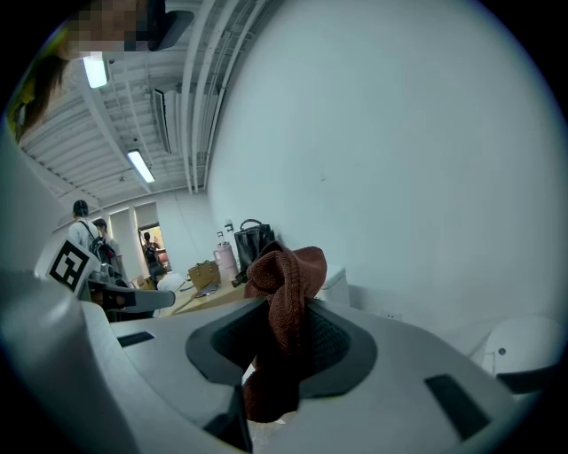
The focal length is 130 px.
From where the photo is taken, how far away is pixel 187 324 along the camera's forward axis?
4.9 cm

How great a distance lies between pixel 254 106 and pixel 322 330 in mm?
1230

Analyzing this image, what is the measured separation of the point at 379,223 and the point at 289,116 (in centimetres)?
65.3

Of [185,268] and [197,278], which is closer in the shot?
[197,278]

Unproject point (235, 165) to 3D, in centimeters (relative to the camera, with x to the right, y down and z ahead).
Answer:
(-50.8, -67.6, 126.5)

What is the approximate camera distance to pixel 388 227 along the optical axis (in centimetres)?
37.2

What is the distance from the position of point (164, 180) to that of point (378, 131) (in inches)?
168.56

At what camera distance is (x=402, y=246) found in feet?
1.125

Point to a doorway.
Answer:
(146, 248)

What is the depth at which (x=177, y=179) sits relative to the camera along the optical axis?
9.491 ft

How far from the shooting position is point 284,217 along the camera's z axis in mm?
813

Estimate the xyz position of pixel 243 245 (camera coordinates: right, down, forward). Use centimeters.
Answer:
(-25.3, 9.1, 80.4)

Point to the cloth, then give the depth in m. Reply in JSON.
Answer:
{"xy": [286, 292], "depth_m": 0.088}

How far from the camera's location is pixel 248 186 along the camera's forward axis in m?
1.117

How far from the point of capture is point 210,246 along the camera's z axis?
3430mm

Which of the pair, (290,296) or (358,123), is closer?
(290,296)

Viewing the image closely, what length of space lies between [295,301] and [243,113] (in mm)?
1387

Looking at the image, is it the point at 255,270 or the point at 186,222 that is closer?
the point at 255,270

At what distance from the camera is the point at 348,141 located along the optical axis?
1.301 ft
